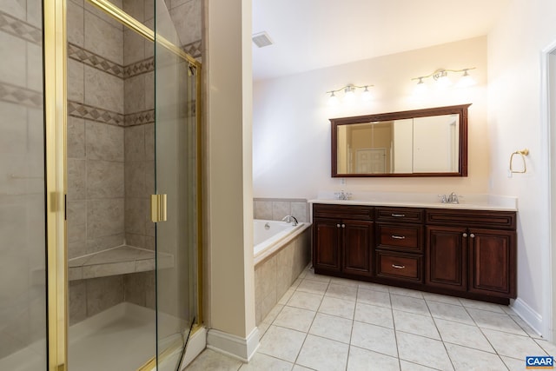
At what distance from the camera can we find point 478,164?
2400 mm

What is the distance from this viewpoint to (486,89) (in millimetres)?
2375

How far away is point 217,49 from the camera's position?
1425 mm

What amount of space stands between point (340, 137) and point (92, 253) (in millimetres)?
2805

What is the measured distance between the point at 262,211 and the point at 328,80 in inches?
81.5

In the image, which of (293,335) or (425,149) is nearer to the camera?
(293,335)

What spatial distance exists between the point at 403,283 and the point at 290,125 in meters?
2.38

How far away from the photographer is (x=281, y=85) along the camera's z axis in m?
3.29

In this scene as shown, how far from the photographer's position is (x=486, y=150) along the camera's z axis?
2.38m

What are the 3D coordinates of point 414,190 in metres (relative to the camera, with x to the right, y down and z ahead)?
(1.61, 0.06, 2.62)

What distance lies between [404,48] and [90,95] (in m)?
3.19

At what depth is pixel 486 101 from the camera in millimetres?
2377

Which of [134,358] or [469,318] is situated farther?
[469,318]

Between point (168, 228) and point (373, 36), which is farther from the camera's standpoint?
point (373, 36)

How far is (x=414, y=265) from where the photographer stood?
2.24 metres

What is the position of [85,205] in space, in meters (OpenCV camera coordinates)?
(-1.46, 0.15, 1.68)

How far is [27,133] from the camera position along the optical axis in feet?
2.85

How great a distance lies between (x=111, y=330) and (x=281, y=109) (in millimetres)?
3030

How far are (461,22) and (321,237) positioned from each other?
8.51 feet

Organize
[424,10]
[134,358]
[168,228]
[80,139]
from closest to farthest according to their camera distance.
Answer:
[168,228]
[134,358]
[80,139]
[424,10]

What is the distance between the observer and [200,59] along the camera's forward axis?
1.48 meters

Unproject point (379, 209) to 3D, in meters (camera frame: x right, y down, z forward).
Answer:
(1.08, 0.26, 2.38)

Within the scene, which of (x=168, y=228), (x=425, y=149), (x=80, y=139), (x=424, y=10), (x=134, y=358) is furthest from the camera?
(x=425, y=149)
